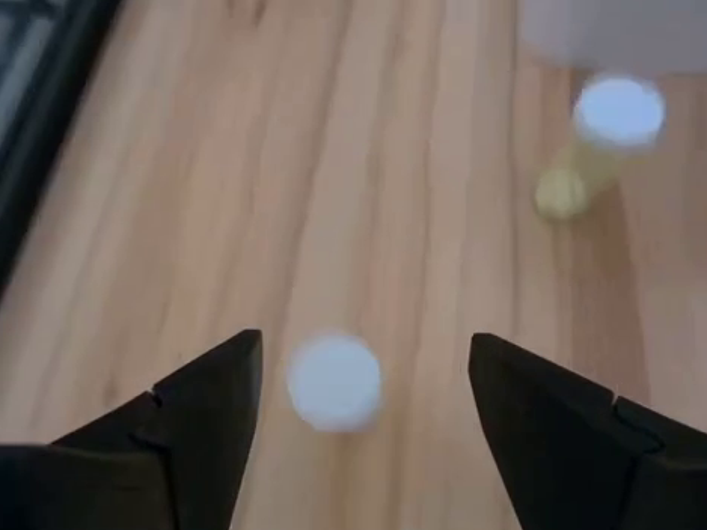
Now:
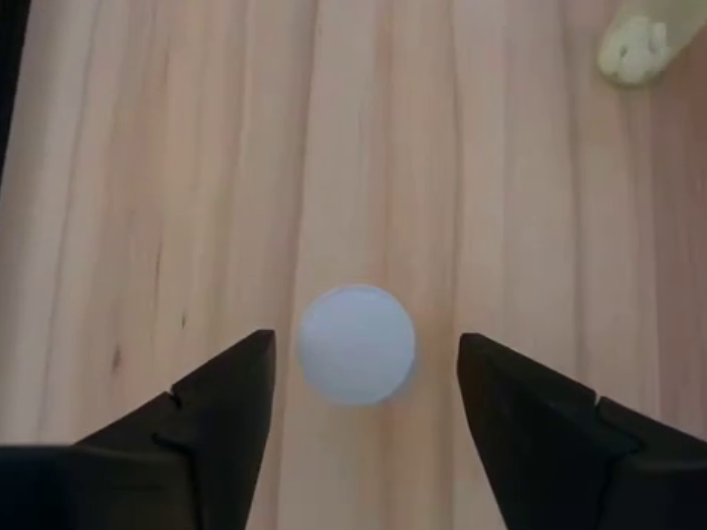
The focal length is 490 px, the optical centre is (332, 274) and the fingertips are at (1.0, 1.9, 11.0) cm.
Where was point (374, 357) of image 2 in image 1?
[350, 387]
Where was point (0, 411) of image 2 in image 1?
out of view
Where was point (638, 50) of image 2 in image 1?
[562, 193]
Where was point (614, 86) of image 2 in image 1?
[546, 220]
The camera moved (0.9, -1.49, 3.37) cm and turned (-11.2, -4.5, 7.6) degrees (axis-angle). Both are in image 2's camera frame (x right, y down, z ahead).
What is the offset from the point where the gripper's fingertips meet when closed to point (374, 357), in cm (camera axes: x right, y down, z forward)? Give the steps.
In image 1: (350, 387)
Lens distortion: small
With the camera's turn undone = (350, 387) rotated by (11.2, 4.5, -7.6) degrees = (396, 284)
Parallax in y = 284 − 357 = -73 px
Pixels from centre = 284 − 274 = 10 px
Depth = (focal length × move down − pixels from centre × move ahead) / parallax = (490 × (-1.49) − 10 × 3.37) / (-73) = (-730.1 − 33.7) / (-73) = -763.8 / (-73) = 10.5 cm
Right of the camera = (x − centre x) × depth / focal length = (374 − 332) × 10.5 / 490 = 0.9 cm
Down from the camera = (y − centre y) × depth / focal length = (357 − 274) × 10.5 / 490 = 1.8 cm
Offset = (right, down, depth) − fingertips = (0.9, 1.8, 10.5) − (1.0, 1.9, 11.0) = (-0.1, -0.1, -0.5) cm
Would closing now pinch that exact spot? yes
